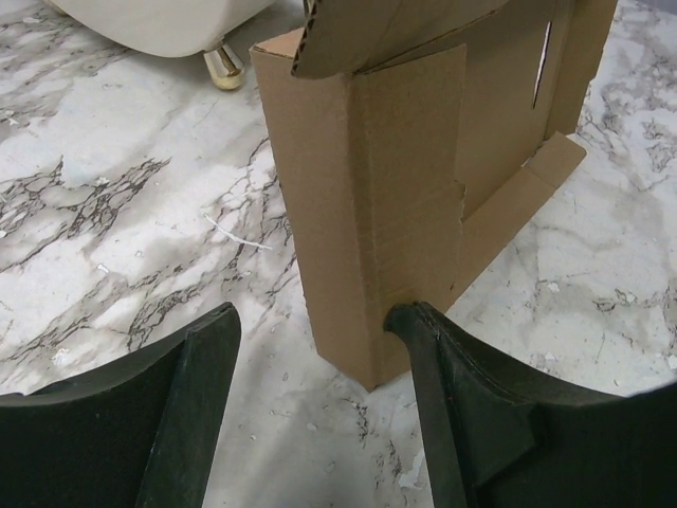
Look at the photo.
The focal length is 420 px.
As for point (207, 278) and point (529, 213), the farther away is point (529, 213).
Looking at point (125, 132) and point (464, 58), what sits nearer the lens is point (464, 58).
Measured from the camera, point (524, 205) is 25.0 centimetres away.
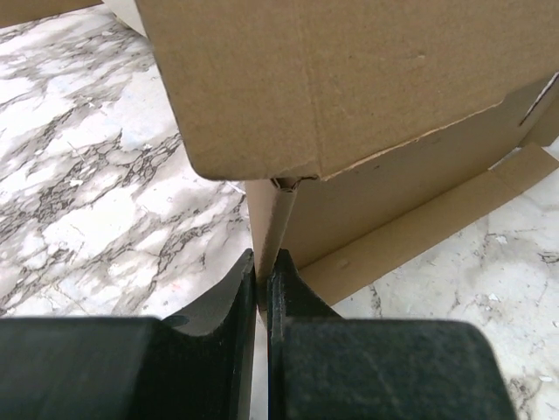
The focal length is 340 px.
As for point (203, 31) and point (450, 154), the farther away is point (450, 154).
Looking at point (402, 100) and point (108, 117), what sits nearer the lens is point (402, 100).
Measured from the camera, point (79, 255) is 20.6 centimetres away.
